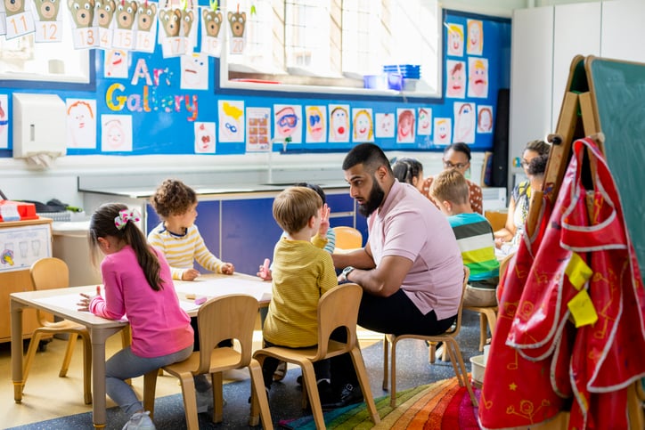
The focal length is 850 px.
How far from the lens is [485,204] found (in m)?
7.78

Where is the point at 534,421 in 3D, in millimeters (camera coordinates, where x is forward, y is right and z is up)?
(2107, 526, -512)

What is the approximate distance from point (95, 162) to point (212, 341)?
284 centimetres

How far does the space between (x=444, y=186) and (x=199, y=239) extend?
1274 mm

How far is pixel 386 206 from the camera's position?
369 centimetres

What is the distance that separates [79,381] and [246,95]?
9.55 feet

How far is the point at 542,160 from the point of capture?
475 centimetres

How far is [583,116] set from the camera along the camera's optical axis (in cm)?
210

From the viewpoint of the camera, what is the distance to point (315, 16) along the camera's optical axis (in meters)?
7.24

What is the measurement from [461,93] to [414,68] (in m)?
0.76

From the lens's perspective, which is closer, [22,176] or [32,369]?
[32,369]

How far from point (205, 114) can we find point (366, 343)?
88.9 inches

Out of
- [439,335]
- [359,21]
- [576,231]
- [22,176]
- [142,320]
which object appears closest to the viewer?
[576,231]

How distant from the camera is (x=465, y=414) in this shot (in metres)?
3.62

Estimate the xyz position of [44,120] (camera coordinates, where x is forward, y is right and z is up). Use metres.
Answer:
(5.19, -1.69, 0.58)

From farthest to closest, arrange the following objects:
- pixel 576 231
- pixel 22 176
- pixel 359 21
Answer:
1. pixel 359 21
2. pixel 22 176
3. pixel 576 231

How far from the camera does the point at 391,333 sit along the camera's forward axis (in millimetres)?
3682

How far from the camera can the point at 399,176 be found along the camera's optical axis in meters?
5.25

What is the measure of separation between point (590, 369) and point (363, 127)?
538 centimetres

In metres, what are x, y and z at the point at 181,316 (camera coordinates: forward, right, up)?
(3.22, -0.53, -0.38)

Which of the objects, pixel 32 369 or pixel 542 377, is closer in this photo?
pixel 542 377

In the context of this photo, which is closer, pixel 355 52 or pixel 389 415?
pixel 389 415

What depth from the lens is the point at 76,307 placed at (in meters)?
3.31
